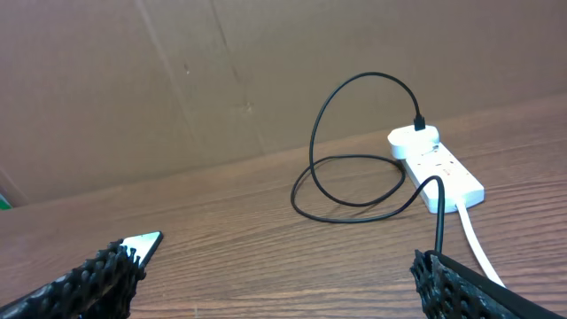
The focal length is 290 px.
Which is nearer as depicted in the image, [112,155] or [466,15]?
[466,15]

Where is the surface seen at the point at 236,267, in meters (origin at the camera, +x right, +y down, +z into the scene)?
(-0.057, 0.139, 0.366)

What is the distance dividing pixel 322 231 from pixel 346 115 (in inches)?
11.92

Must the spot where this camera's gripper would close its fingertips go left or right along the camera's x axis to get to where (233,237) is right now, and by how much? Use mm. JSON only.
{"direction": "left", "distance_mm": 69}

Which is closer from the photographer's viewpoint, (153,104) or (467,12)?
(467,12)

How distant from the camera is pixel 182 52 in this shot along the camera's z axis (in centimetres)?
58.6

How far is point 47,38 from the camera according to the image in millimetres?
615

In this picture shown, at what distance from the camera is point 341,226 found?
0.38 meters

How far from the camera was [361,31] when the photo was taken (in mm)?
529

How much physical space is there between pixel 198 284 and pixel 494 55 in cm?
62.9

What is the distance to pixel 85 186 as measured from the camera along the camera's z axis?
796 millimetres

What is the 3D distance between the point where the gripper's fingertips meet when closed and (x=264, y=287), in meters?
0.26

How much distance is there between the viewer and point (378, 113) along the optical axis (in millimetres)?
595

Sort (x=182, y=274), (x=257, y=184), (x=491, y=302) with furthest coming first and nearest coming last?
1. (x=257, y=184)
2. (x=182, y=274)
3. (x=491, y=302)

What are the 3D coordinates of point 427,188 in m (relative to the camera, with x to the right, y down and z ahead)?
(0.187, 0.038, 0.365)

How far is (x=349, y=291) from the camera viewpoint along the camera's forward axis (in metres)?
0.29

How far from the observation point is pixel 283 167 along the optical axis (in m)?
0.58

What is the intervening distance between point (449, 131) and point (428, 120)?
0.07 m

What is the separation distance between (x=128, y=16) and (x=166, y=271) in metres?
0.49

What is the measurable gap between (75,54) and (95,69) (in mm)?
49

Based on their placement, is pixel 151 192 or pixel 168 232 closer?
pixel 168 232

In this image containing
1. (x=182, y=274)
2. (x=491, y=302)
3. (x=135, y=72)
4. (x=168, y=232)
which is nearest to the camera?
(x=491, y=302)

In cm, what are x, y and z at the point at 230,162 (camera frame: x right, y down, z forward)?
(-11.8, 1.0, 67.8)

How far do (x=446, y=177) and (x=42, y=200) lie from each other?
106.1 centimetres

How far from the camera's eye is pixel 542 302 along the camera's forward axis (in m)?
0.23

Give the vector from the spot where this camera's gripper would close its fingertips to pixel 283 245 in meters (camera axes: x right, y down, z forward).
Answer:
(0.003, 0.080, 0.282)

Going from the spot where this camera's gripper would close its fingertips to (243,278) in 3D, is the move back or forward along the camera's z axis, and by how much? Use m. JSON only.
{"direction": "forward", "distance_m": 0.251}
